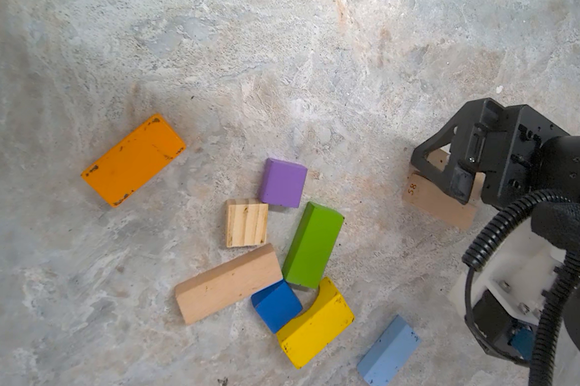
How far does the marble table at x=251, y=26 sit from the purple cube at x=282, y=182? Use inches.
4.3 inches
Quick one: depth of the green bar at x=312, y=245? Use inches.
10.5 inches
